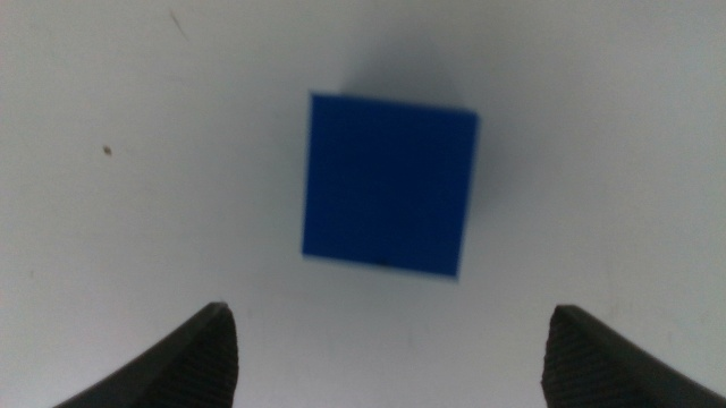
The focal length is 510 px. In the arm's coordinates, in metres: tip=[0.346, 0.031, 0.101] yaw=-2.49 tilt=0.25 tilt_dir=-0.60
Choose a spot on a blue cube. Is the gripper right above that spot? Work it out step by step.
Blue cube: pixel (389, 183)
Spot straight below the gripper: (395, 258)
Error right in the picture ≈ -0.001 m
Error up in the picture ≈ 0.035 m
Picture right, in the arm's axes = (cos(yaw), sin(yaw)) = (cos(-2.49), sin(-2.49)) = (-0.795, -0.606)
Picture up, in the arm's axes = (-sin(yaw), cos(yaw)) = (0.606, -0.795)
Move = error right × picture right + error up × picture up = -0.001 × (-0.795, -0.606) + 0.035 × (0.606, -0.795) = (0.022, -0.027) m
Goal = tip + move = (0.346, 0.031) + (0.022, -0.027) = (0.368, 0.004) m
Length of the move = √(0.022² + (-0.027)²) = 0.035 m
Lined up (within 0.02 m)? 0.035 ≥ 0.02, so no
